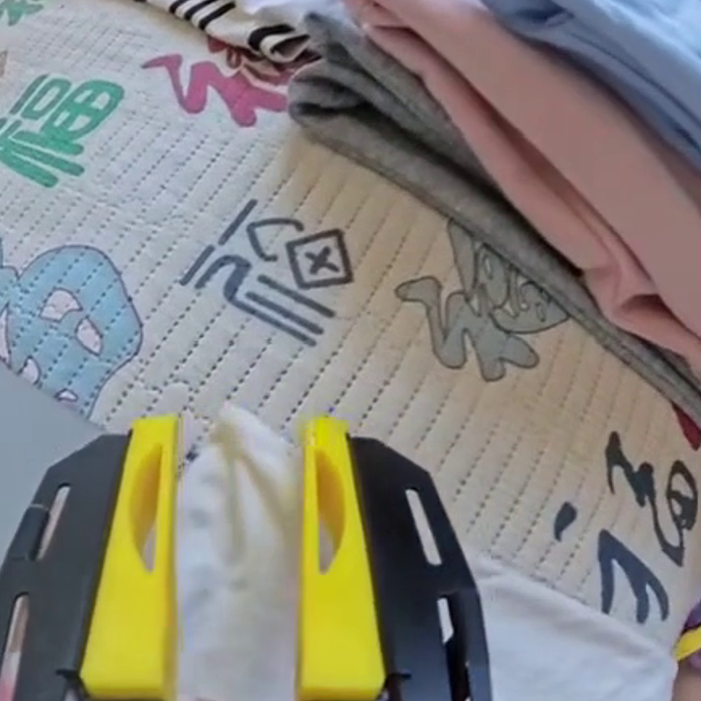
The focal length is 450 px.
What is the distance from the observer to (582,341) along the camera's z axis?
0.270 meters

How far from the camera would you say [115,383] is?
21.5 centimetres

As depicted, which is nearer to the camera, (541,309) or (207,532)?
(207,532)

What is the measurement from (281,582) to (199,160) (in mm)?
251

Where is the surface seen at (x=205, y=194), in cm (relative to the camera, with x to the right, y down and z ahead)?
(-8.4, -9.7, 26.0)

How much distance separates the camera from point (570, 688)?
191 millimetres

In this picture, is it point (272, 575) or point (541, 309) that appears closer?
point (272, 575)

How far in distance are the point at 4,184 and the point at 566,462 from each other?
40.7cm

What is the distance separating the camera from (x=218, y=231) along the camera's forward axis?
252mm

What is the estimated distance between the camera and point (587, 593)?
0.721 feet

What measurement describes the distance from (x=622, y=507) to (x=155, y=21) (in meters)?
0.492

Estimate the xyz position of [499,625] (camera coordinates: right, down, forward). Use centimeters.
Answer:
(8.3, 13.4, 20.0)

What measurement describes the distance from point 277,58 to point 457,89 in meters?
0.139

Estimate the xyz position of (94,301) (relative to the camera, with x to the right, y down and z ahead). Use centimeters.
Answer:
(-14.3, -3.2, 22.8)

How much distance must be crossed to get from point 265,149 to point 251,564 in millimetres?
244

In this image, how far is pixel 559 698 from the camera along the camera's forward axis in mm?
187

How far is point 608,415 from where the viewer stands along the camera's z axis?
25.7 centimetres

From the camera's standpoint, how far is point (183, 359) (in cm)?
22.6

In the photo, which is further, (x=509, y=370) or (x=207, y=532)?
(x=509, y=370)

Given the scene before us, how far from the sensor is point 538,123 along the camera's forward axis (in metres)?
0.216

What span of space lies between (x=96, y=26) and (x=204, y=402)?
0.359 m
